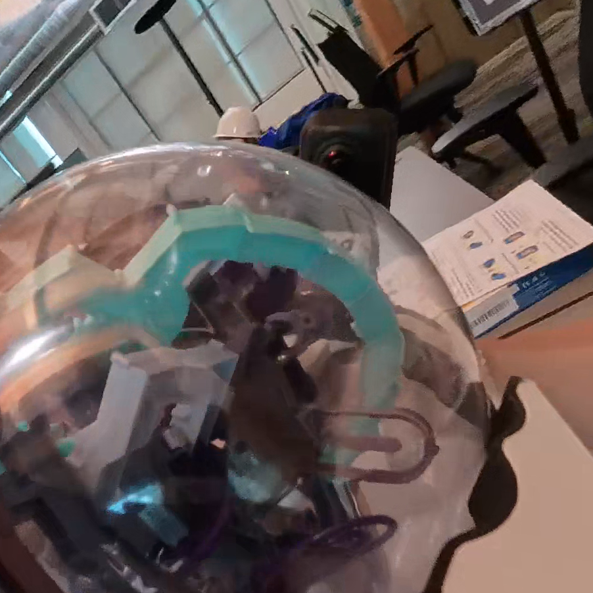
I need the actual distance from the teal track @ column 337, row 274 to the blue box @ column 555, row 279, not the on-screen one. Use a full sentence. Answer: From the teal track @ column 337, row 274 to the blue box @ column 555, row 279 it is 30.0in.
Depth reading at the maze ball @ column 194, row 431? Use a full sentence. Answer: From the viewpoint of this photo, the maze ball @ column 194, row 431 is 4.1in away.
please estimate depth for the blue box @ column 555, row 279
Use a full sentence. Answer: The blue box @ column 555, row 279 lies at roughly 32.3in from the camera.
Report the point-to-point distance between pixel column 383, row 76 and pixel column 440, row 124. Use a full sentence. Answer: From pixel column 383, row 76 to pixel column 440, row 124 it is 21.8in.
